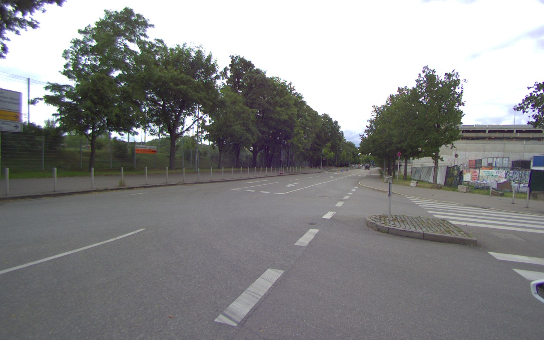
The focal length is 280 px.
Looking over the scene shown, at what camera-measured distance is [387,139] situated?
109 feet

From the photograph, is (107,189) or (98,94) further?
(98,94)

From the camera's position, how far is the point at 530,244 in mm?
6096

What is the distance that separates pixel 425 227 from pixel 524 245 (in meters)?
1.99

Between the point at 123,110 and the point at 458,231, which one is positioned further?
the point at 123,110

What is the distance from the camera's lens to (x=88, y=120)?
18168 millimetres

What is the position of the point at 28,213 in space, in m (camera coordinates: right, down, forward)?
(-6.63, 1.07, 7.54)

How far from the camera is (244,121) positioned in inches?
1335

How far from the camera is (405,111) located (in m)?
26.2

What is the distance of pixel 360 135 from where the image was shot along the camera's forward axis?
4375 cm

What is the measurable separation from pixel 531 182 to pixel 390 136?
14735mm

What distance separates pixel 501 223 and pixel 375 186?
12414 mm

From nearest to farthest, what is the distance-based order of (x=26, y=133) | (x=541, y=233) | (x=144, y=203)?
(x=541, y=233), (x=144, y=203), (x=26, y=133)

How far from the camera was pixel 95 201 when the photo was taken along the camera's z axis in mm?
9684

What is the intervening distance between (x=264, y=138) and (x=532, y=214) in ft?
129

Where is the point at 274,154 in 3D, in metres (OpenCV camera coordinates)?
(0.01, -4.15, 68.62)

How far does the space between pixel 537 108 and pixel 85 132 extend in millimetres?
28882

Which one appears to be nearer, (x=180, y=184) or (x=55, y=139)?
(x=180, y=184)

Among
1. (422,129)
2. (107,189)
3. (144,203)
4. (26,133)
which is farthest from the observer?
(422,129)

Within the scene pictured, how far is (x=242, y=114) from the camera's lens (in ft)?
106

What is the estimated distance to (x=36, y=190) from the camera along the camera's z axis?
36.1 feet

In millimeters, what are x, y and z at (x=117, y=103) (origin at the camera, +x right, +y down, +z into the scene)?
(-11000, -4656, 19619)

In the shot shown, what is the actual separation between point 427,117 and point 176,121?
22750 mm
